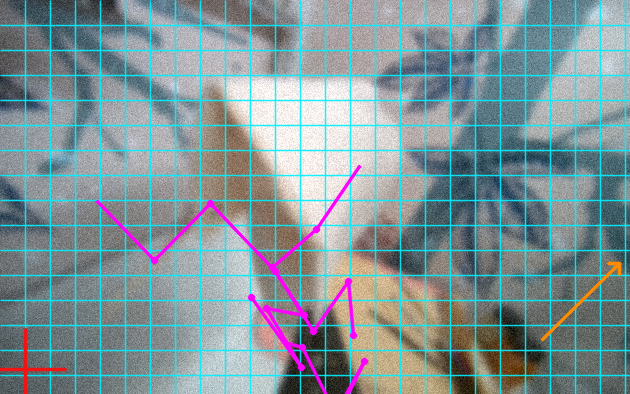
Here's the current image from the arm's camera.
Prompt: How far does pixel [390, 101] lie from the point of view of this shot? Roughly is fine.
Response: The depth at pixel [390, 101] is 49 cm.

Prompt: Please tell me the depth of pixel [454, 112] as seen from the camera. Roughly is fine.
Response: Along the camera's viewing axis, pixel [454, 112] is 44 cm out.

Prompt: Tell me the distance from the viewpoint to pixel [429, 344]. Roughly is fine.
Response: From the viewpoint of this photo, pixel [429, 344] is 40 cm away.

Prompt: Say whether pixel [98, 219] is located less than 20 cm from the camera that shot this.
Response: no

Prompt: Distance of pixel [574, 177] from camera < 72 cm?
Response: yes

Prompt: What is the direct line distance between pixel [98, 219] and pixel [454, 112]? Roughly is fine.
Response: Taking depth into account, pixel [98, 219] and pixel [454, 112] are 67 cm apart.

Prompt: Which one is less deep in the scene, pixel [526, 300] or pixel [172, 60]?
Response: Of pixel [526, 300] and pixel [172, 60], the camera is closer to pixel [172, 60].

